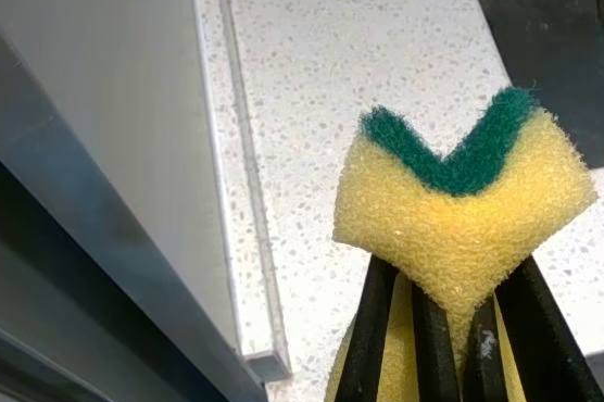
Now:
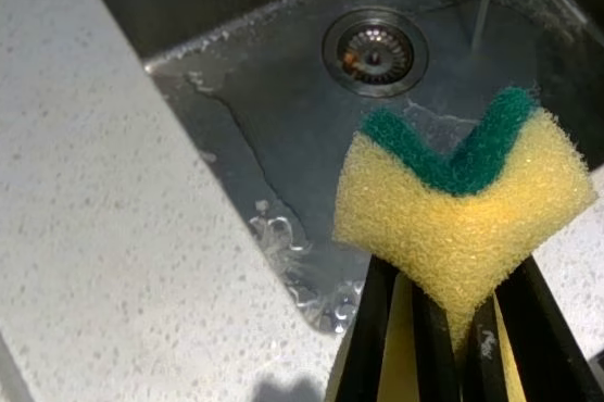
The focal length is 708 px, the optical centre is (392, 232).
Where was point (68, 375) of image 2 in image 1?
[291, 137]
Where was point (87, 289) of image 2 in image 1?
[330, 71]
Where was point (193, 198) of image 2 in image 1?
[453, 20]
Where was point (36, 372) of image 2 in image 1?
[263, 126]
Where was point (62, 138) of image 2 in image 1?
out of view
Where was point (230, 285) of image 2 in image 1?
[467, 103]
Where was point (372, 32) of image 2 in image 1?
out of view
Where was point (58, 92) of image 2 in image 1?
out of view
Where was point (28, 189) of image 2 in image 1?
out of view
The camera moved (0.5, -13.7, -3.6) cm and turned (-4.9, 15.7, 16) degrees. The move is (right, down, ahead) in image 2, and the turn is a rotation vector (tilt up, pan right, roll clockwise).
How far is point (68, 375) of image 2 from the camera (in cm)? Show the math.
In image 1: (291, 137)
Lens distortion: small
Without the rotation = (291, 137) rotated by (4.9, -15.7, -16) degrees = (44, 128)
Disparity in y = 128 - 375 = -247 px
Pixels from centre = 128 - 232 = -104 px
Depth = (focal length × move down - pixels from centre × move ahead) / disparity = (708 × (-13.7) - (-104) × (-3.6)) / (-247) = (-9699.6 - 374.4) / (-247) = -10074 / (-247) = 40.8 cm
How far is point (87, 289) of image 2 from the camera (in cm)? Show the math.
In image 1: (330, 71)
Lens distortion: small
Without the rotation = (330, 71) rotated by (4.9, -15.7, -16) degrees = (66, 46)
Disparity in y = 46 - 289 = -243 px
Pixels from centre = 46 - 232 = -186 px
Depth = (focal length × move down - pixels from centre × move ahead) / disparity = (708 × (-13.7) - (-186) × (-3.6)) / (-243) = (-9699.6 - 669.6) / (-243) = -10369.2 / (-243) = 42.7 cm
